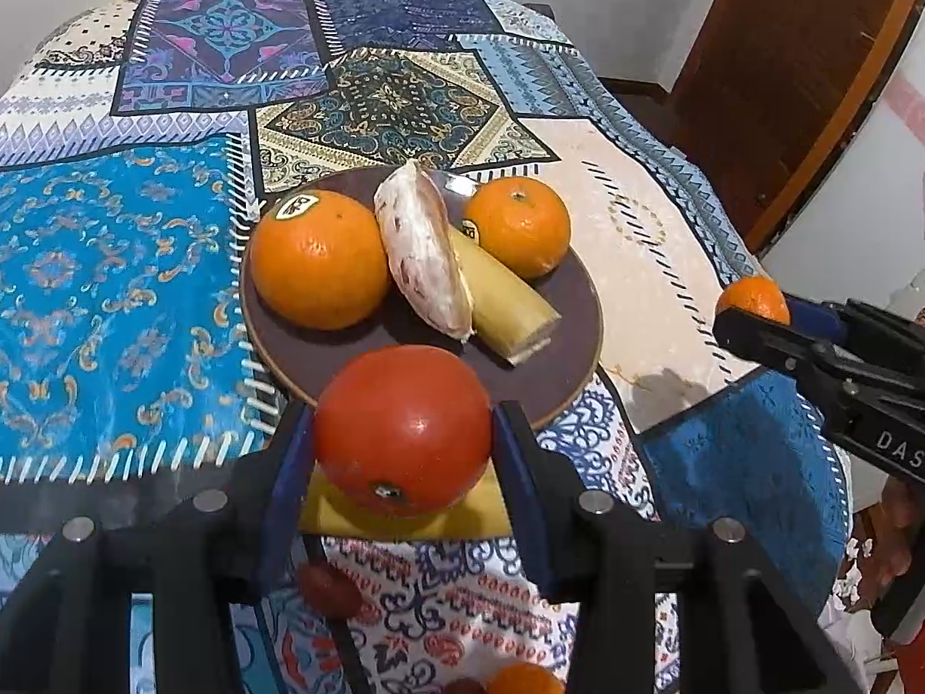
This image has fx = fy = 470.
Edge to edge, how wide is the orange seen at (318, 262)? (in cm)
5.9
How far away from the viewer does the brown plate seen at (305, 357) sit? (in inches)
8.1
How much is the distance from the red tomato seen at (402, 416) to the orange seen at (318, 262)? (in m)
0.099
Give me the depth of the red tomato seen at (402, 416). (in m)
0.107
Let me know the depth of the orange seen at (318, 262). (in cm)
18.9
